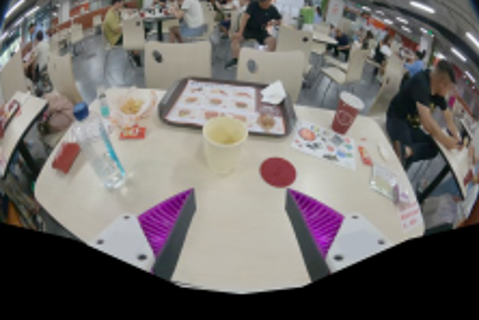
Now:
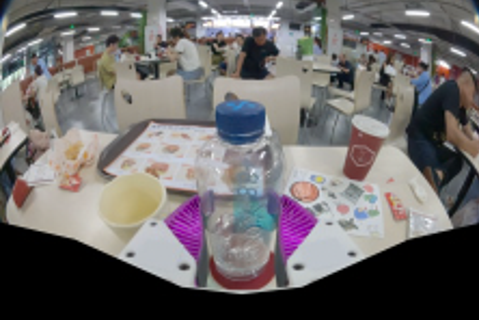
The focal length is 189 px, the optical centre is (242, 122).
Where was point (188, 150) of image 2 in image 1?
[229, 102]
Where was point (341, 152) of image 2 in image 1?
[331, 114]
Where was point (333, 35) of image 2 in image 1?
[334, 5]
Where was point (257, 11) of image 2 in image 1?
out of view
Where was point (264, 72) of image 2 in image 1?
[265, 34]
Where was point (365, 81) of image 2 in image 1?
[359, 58]
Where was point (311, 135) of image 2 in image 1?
[305, 96]
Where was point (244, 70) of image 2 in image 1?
[247, 30]
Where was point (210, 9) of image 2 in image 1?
out of view
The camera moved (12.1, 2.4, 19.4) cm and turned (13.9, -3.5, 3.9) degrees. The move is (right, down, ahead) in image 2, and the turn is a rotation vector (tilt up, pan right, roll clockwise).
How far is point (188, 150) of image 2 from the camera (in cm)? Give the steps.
In image 1: (229, 102)
Lens distortion: small
Corrected for the turn = (229, 102) rotated by (-13.9, 3.5, -3.9) degrees = (241, 149)
Parallax in x = 241 - 188 = 53 px
Pixels from centre = 241 - 242 = -1 px
Depth = (focal length * move right - pixels from centre * move ahead) / parallax = (189 * 12.1 - (-1) * 19.4) / 53 = (2286.9 - (-19.4)) / 53 = 2306.3 / 53 = 43.5 cm
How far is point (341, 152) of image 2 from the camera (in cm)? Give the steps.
In image 1: (331, 114)
Lens distortion: too large to triangulate
Depth by eye ~ 44.6 cm
